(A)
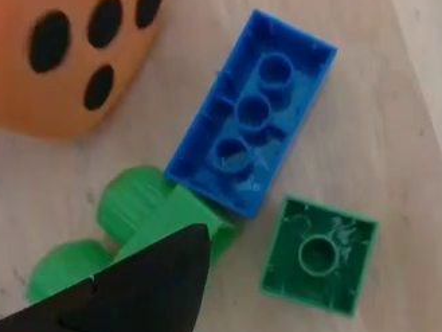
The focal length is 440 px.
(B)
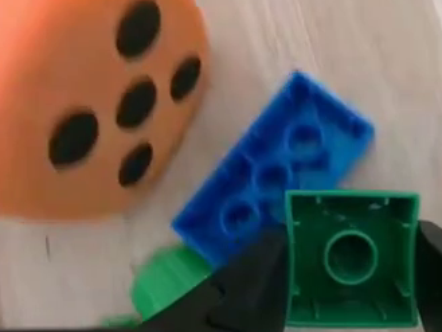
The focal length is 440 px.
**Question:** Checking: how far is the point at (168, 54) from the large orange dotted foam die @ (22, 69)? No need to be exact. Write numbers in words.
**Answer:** Forty-three millimetres

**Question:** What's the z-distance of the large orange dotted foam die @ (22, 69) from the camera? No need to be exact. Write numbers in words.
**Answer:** One hundred millimetres

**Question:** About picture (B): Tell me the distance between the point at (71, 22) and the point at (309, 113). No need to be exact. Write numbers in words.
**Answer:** Seventy millimetres

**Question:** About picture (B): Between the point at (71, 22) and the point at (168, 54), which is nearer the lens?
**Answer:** The point at (71, 22)

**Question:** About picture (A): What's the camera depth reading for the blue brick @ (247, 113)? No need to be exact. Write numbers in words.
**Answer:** One hundred forty-seven millimetres

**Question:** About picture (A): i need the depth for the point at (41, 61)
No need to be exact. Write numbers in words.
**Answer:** One hundred nineteen millimetres

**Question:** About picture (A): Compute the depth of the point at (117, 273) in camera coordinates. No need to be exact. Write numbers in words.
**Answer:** Eighty millimetres

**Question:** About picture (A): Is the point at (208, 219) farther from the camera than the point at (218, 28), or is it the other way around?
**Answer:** The point at (218, 28)

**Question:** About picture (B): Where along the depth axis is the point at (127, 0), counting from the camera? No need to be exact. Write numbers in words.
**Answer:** One hundred ten millimetres

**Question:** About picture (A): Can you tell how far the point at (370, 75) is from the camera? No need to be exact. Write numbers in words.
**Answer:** One hundred sixty millimetres

